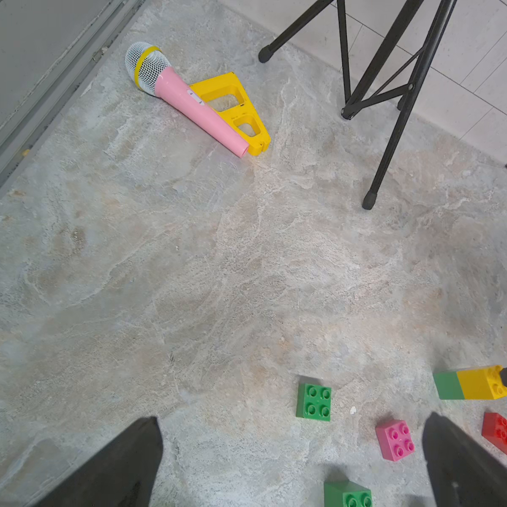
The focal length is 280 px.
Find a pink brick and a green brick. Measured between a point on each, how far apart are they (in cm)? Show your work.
Pink brick: at (393, 432), depth ~ 31.2 cm
Green brick: at (314, 407), depth ~ 29.2 cm
Difference in the image plane ~ 9.5 cm
Depth difference = 31.2 - 29.2 = 2.0 cm
Distance = sqrt(difference in the image plane**2 + depth difference**2) = sqrt(9.5**2 + 2.0**2) = 9.7 cm
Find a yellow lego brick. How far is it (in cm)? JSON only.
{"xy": [480, 381], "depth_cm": 34.2}
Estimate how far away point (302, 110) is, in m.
0.470
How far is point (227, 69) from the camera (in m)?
0.440
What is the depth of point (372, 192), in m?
0.429
